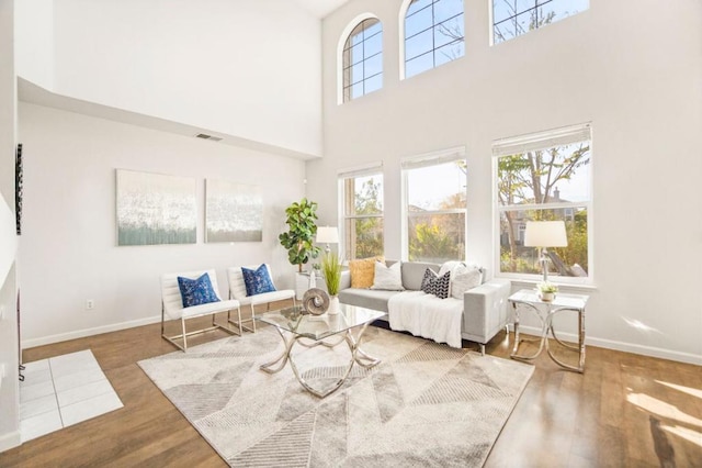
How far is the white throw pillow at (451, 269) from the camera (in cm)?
404.7
